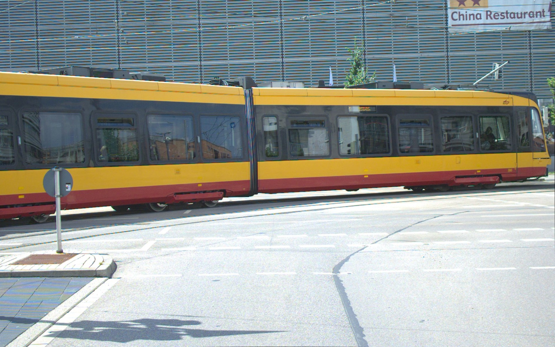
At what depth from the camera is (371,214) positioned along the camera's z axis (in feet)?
71.1

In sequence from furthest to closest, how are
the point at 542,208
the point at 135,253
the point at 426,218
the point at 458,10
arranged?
the point at 458,10 > the point at 542,208 > the point at 426,218 > the point at 135,253

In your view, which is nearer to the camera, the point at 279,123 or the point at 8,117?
the point at 8,117

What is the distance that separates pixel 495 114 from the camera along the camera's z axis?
1299 inches

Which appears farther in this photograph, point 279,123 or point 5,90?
point 279,123

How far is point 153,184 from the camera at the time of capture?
962 inches

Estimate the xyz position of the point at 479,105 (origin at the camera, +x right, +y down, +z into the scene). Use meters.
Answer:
(6.73, -2.12, 32.66)

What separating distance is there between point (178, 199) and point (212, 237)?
335 inches

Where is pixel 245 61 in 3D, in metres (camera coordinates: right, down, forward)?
(-1.99, -7.06, 64.72)

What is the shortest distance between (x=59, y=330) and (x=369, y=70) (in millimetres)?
48668

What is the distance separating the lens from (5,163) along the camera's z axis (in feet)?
68.5

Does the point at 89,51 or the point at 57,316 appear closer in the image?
the point at 57,316

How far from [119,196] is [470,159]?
1333 cm

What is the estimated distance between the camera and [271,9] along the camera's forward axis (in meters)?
64.6

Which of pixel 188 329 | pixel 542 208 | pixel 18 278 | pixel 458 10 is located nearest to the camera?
pixel 188 329

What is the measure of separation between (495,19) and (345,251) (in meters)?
52.3

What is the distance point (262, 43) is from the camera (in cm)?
6473

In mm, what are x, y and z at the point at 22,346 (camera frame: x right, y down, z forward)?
(-1981, 1373, 7757)

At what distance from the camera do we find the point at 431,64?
64324 mm

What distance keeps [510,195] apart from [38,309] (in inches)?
831

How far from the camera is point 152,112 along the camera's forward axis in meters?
24.5

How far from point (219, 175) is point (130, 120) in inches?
119

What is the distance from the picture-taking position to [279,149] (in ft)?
93.1
